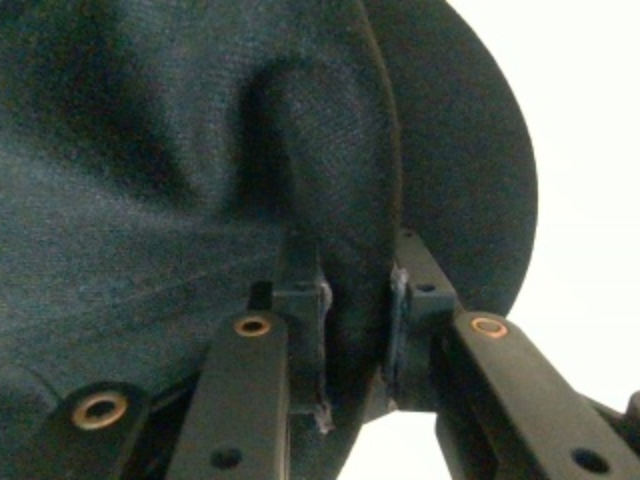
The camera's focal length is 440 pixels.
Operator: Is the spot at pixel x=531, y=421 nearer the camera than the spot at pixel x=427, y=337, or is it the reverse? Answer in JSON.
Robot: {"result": "spot at pixel x=531, y=421"}
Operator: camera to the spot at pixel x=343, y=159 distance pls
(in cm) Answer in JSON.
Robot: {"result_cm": 9.1}
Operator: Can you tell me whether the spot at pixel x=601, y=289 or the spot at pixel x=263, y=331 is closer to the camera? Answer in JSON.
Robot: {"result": "spot at pixel x=263, y=331"}
